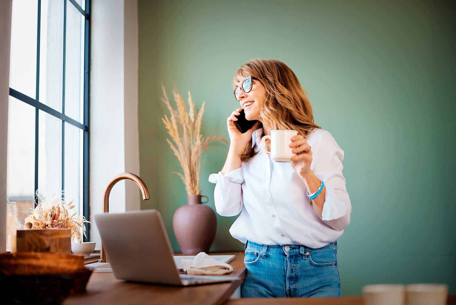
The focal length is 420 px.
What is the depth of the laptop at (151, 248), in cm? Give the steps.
Opposite edges: (114, 276), (239, 277)
True span ≈ 34.1 cm
Apparent span = √((239 - 114)² + (277 - 276)²) = 125 px
Depth = focal length × true span / apparent span = 420 × 34.1 / 125 = 114.6 cm
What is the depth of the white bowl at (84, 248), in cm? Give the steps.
Opposite edges: (71, 248), (94, 248)
True span ≈ 10.9 cm
Apparent span = 94 - 71 = 23 px
Depth = focal length × true span / apparent span = 420 × 10.9 / 23 = 199.0 cm
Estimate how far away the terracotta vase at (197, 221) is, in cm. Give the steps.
Opposite edges: (194, 194), (194, 254)
True span ≈ 38.7 cm
Apparent span = 254 - 194 = 60 px
Depth = focal length × true span / apparent span = 420 × 38.7 / 60 = 270.9 cm
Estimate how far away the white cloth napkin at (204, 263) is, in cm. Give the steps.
Opposite edges: (183, 266), (232, 266)
True span ≈ 16.3 cm
Apparent span = 232 - 183 = 49 px
Depth = focal length × true span / apparent span = 420 × 16.3 / 49 = 139.7 cm
